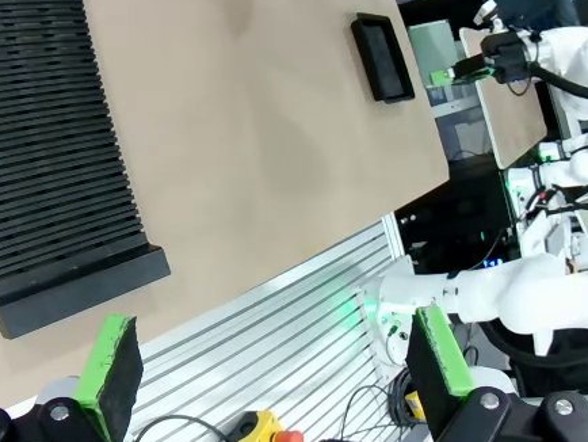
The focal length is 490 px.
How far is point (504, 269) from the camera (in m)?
0.927
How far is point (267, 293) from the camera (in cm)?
84.7
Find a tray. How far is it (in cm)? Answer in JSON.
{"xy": [382, 56], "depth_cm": 98.8}
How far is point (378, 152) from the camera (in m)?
0.916
